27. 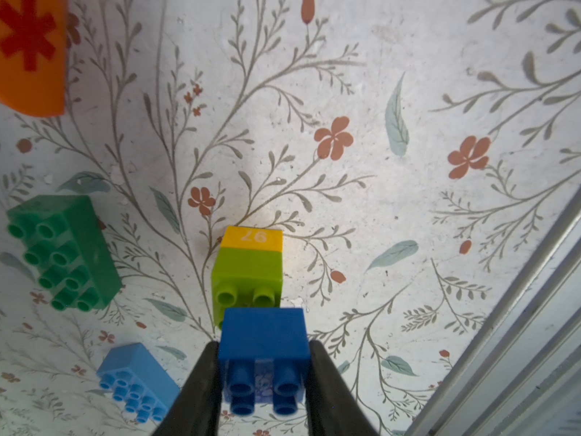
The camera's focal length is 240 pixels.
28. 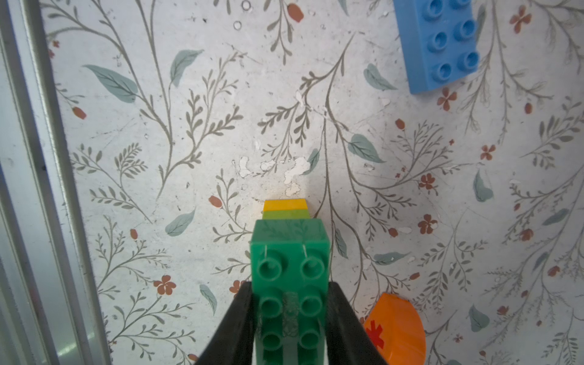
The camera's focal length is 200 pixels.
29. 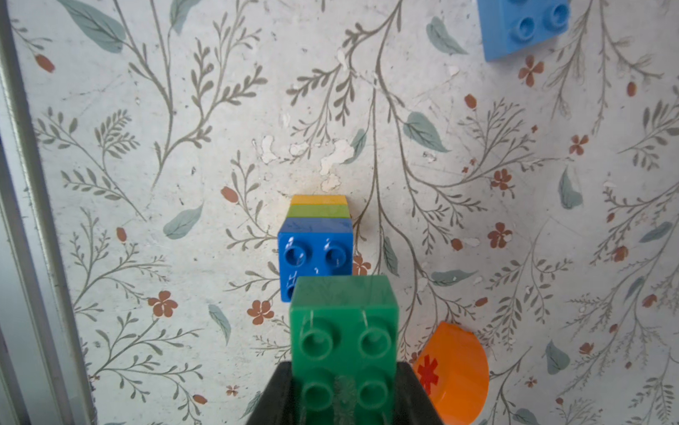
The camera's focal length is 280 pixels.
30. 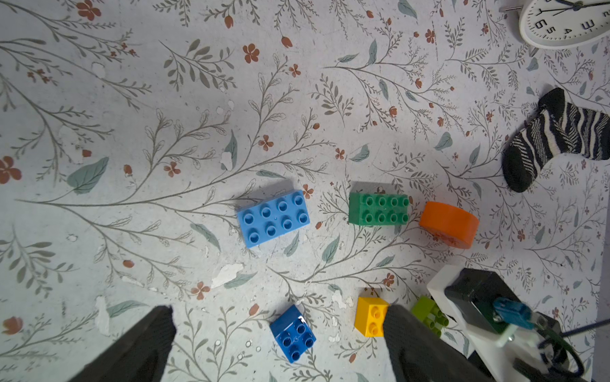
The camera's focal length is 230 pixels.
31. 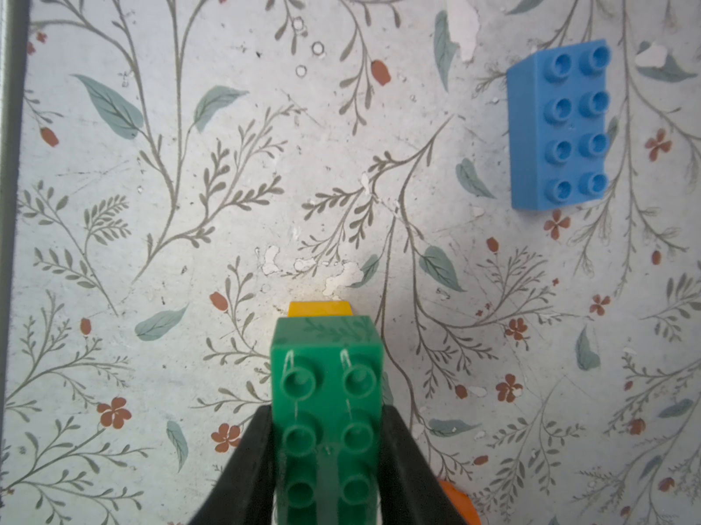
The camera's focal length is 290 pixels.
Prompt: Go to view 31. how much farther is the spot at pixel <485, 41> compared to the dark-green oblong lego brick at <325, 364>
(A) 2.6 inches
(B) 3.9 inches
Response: A

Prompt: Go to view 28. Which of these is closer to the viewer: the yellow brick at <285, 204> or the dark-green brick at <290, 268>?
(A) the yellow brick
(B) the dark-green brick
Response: B

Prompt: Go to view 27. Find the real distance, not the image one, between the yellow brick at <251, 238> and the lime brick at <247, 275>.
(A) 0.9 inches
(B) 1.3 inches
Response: A

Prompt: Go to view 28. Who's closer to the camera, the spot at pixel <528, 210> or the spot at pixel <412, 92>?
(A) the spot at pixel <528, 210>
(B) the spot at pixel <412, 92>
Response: B

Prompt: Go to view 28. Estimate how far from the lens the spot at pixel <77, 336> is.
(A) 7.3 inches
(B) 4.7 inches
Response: A

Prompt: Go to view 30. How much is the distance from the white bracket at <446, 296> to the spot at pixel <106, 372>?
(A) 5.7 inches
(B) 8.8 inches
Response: B

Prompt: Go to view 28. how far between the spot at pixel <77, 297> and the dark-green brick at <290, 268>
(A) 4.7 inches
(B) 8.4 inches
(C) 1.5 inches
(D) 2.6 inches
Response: B

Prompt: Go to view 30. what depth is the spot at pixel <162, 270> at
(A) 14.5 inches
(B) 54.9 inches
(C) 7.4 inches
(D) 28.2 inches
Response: C

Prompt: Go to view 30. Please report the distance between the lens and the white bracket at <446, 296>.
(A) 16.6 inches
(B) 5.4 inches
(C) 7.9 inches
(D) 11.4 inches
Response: C

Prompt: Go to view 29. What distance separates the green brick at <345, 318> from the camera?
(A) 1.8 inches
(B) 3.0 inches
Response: B

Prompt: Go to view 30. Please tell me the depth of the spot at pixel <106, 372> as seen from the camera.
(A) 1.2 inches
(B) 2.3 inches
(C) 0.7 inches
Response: B

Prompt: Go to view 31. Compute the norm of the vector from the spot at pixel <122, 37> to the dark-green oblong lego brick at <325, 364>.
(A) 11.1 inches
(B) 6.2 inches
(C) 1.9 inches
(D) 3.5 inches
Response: B

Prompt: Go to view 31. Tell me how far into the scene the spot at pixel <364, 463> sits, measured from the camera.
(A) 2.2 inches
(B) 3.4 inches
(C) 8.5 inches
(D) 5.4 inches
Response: B

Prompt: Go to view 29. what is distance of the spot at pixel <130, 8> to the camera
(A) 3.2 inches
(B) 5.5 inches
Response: B

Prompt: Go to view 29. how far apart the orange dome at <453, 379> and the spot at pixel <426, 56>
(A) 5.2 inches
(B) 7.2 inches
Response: B

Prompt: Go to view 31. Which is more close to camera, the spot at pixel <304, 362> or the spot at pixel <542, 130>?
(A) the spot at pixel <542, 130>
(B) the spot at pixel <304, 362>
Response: B

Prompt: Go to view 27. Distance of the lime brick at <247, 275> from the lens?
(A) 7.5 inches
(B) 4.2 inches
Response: B

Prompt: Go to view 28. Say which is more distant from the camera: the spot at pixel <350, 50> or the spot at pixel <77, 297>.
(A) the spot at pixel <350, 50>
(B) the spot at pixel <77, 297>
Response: B

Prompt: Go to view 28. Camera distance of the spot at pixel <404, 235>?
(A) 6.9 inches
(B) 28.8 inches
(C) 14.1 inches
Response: A

